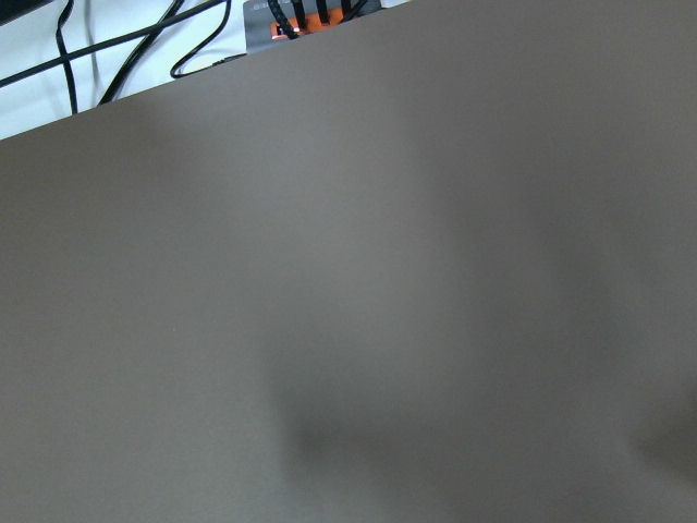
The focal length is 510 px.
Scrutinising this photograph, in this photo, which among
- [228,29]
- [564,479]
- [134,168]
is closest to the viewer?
[564,479]

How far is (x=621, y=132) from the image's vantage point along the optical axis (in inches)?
9.97

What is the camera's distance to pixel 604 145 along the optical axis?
0.252 meters

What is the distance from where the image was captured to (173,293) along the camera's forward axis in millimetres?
253

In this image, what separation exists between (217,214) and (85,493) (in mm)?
143

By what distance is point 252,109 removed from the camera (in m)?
0.282

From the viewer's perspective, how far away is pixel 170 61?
387 millimetres

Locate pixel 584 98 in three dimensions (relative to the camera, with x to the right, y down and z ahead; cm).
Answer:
(12.1, -8.6, 26.1)

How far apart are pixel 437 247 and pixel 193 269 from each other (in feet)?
0.401

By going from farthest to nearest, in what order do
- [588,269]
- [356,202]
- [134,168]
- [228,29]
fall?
[228,29] → [134,168] → [356,202] → [588,269]

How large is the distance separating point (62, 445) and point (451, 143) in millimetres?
239

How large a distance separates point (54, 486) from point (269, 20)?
0.308 metres

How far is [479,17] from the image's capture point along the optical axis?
284 mm

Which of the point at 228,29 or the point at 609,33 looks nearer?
the point at 609,33

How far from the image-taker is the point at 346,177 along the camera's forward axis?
10.33 inches

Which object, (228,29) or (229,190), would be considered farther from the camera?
(228,29)

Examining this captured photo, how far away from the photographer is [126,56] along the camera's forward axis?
0.393 meters

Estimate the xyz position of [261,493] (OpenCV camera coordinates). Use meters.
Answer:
(-0.038, 0.099, 0.219)

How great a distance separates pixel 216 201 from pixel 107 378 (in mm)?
102

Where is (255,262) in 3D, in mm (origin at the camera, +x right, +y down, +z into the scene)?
(-47, -1, 253)

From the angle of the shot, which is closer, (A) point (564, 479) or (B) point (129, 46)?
(A) point (564, 479)

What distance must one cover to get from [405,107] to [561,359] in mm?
149

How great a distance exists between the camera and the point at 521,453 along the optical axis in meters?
0.213
